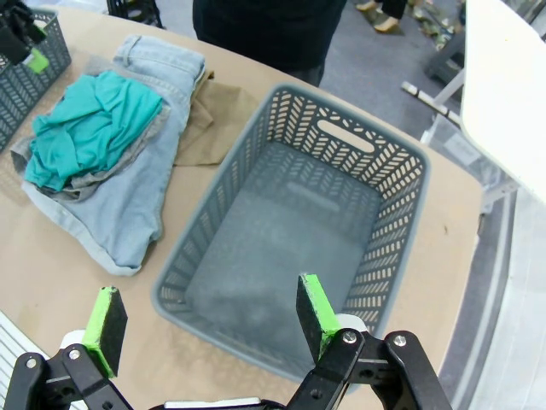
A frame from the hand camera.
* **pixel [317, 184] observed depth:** 44.1 cm
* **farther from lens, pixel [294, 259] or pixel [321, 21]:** Pixel [321, 21]
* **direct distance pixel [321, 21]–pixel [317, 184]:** 30.3 cm
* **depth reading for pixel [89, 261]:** 37.3 cm
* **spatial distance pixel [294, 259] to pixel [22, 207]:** 44.2 cm
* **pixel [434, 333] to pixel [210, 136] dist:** 42.7 cm
